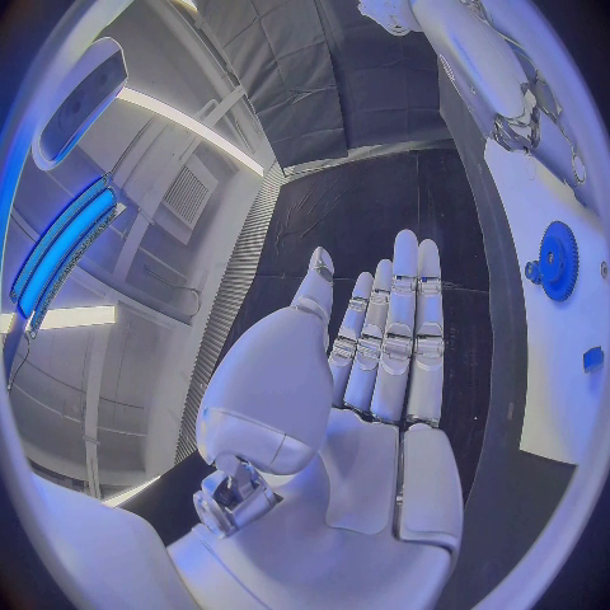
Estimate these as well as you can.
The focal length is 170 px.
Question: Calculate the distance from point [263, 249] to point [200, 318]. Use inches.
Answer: Estimated: 33.7 inches.

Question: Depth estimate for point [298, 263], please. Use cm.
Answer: About 104.5 centimeters from the camera.

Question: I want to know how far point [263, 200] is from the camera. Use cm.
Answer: Somewhere near 160.5 centimeters.

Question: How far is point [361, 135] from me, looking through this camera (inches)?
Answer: Depth: 42.0 inches.

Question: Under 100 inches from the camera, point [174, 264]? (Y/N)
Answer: Y

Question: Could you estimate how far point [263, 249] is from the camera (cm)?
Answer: About 129.2 centimeters from the camera.

